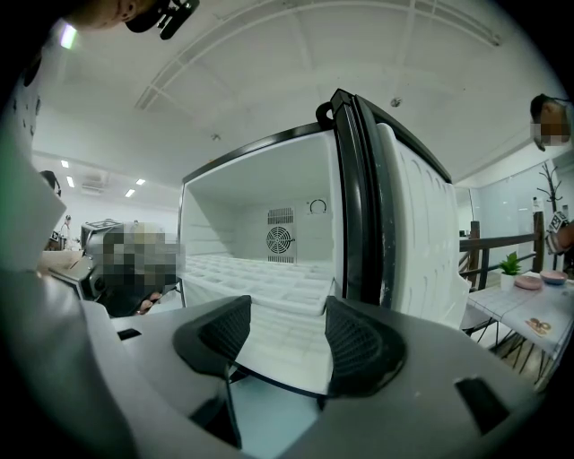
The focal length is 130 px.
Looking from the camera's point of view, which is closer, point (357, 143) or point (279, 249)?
point (357, 143)

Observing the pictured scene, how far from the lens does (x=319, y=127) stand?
0.163 metres

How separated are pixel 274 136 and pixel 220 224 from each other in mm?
318

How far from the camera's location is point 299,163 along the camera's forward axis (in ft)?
0.748

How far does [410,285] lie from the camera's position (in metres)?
0.098

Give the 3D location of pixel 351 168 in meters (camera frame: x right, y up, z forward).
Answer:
(0.060, 0.058, 0.116)

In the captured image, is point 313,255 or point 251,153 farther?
point 313,255

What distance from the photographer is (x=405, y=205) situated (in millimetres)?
100

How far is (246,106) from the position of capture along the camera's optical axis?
1.636 meters

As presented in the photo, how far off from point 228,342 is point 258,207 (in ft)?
1.336

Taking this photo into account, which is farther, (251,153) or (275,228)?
(275,228)

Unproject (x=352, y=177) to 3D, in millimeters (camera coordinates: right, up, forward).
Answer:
(60, 49, 114)

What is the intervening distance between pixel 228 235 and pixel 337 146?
1.325ft

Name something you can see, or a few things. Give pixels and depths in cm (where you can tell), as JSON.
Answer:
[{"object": "shelf", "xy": [261, 272]}, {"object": "fridge door", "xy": [403, 225], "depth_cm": 10.0}]

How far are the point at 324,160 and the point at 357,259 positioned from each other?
0.178 m

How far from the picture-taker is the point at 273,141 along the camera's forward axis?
19.1cm

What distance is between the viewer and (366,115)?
10.4 centimetres

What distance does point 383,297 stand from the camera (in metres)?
0.094
